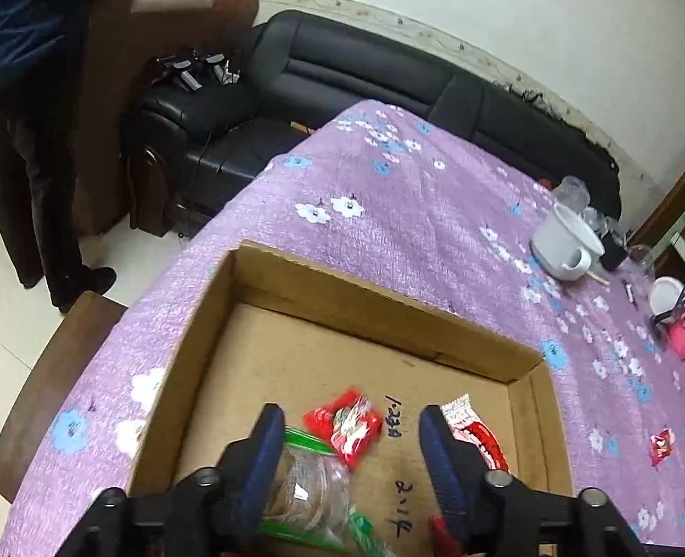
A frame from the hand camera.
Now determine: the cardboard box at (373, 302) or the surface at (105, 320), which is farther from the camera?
The surface at (105, 320)
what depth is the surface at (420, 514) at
129 millimeters
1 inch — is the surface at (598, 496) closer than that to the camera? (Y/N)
N
